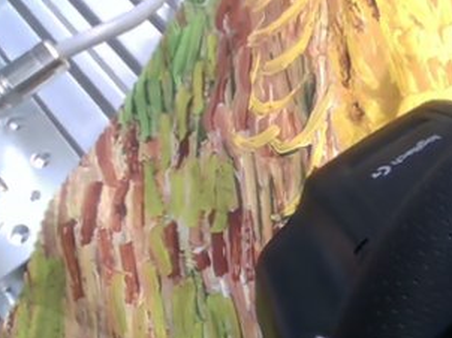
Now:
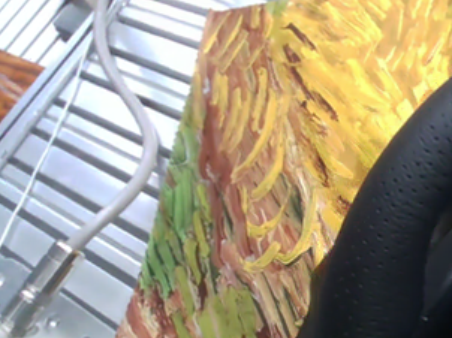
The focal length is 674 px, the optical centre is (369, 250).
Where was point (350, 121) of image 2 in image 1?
[391, 27]
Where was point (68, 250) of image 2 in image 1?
[54, 55]
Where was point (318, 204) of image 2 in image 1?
[331, 102]
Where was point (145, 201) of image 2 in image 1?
[149, 31]
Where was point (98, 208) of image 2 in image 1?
[96, 21]
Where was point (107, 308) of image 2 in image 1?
[76, 130]
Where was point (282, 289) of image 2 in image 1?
[268, 177]
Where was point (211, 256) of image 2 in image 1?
[203, 116]
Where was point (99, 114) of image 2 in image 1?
out of view
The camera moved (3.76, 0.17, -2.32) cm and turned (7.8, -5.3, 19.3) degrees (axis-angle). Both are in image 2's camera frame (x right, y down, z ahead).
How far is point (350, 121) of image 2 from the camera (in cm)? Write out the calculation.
In image 1: (391, 27)
Lens distortion: small
Without the rotation = (391, 27) rotated by (-7.8, 5.3, -19.3) degrees = (393, 118)
Disparity in x = 393 - 350 = 43 px
Pixels from centre = 393 - 369 = 24 px
Depth = (focal length * move right - pixels from centre * move ahead) / disparity = (674 * 3.76 - 24 * (-2.32)) / 43 = (2534.24 - (-55.68)) / 43 = 2589.92 / 43 = 60.2 cm
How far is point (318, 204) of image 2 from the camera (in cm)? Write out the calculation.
In image 1: (331, 102)
Lens distortion: small
Without the rotation = (331, 102) rotated by (-7.8, 5.3, -19.3) degrees = (362, 205)
Disparity in x = 362 - 318 = 44 px
Pixels from centre = 362 - 369 = -7 px
Depth = (focal length * move right - pixels from centre * move ahead) / disparity = (674 * 3.76 - (-7) * (-2.32)) / 44 = (2534.24 - 16.24) / 44 = 2518 / 44 = 57.2 cm
